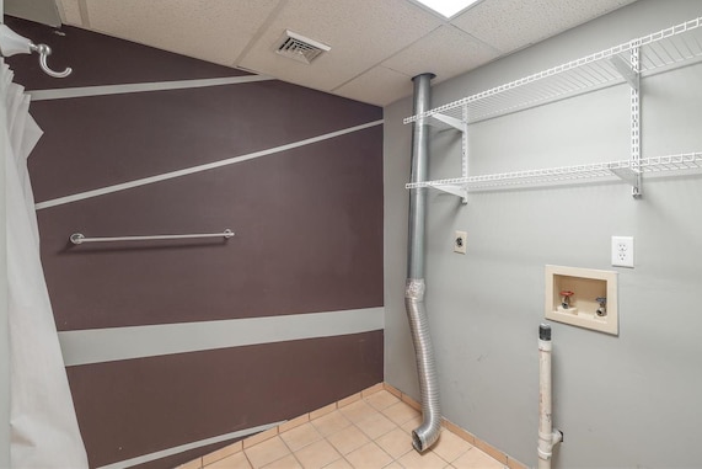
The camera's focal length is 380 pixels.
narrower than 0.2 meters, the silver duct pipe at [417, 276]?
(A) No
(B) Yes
B
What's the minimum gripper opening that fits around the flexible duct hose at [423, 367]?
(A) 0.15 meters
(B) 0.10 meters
B
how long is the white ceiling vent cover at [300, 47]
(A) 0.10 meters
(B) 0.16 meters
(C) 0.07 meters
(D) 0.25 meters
D
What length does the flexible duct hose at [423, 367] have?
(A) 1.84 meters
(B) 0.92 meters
B
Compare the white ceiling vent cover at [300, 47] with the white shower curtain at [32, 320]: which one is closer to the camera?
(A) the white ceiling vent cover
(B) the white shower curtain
B
